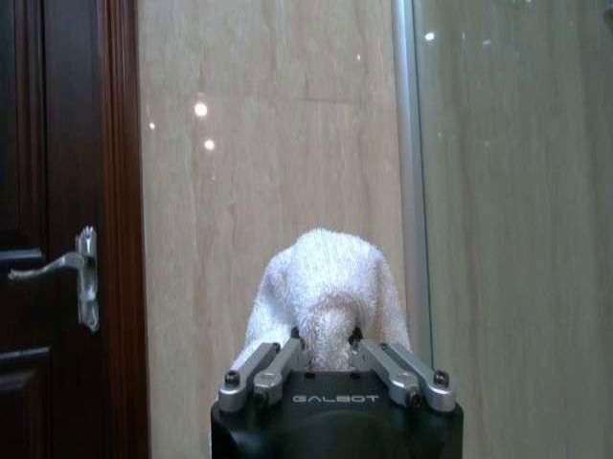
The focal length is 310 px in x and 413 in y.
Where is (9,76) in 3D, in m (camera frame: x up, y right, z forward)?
(0.216, -0.555, 0.571)

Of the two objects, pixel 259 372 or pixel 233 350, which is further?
pixel 233 350

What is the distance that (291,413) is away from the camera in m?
0.117

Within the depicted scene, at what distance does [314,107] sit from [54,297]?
563 millimetres

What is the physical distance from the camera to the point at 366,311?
0.587 feet

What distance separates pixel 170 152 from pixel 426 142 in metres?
0.502

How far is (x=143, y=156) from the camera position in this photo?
20.98 inches

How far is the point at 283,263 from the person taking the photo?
0.209 m

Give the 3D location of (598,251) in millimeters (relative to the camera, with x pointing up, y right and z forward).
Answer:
(-39, 737, 790)

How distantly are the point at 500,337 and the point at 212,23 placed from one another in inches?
30.65

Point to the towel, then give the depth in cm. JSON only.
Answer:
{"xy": [326, 306], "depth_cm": 17.2}

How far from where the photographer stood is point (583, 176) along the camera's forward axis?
0.792 m

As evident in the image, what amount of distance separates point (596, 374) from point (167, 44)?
1117 millimetres

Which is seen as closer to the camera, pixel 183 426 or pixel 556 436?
pixel 183 426

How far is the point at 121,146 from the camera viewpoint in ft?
1.669

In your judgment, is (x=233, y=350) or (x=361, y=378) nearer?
(x=361, y=378)

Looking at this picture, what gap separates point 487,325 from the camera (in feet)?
2.252

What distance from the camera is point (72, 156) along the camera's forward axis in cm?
58.9
